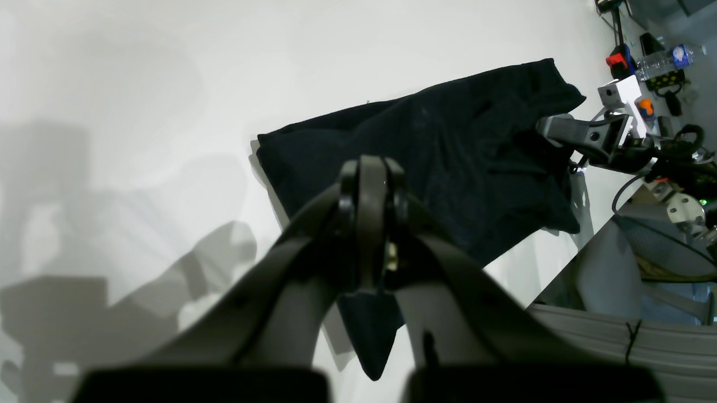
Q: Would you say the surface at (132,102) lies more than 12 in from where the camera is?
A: Nope.
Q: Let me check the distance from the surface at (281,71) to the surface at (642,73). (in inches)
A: distance from the surface at (281,71) to the surface at (642,73) is roughly 44.1 in
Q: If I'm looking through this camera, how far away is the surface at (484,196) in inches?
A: The z-distance from the camera to the surface at (484,196) is 13.4 in.
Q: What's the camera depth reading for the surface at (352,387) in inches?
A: The camera's distance to the surface at (352,387) comes out to 10.0 in.
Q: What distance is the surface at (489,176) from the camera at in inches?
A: In this image, the depth of the surface at (489,176) is roughly 14.4 in.
